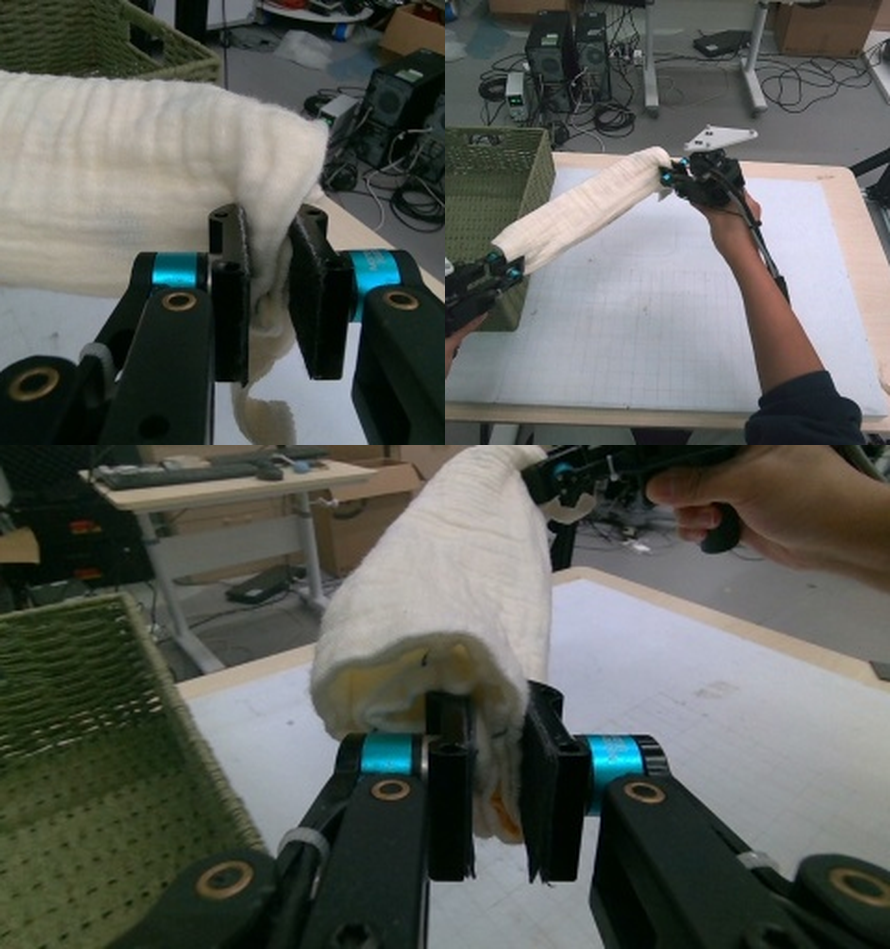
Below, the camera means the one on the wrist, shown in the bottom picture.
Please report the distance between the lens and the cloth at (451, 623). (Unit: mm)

100 mm.

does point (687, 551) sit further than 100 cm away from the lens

Yes.

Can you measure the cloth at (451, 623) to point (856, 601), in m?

3.114 m.

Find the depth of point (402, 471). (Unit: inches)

92.7 in.

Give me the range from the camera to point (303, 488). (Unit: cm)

144.3 cm.

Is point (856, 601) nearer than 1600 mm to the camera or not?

No.

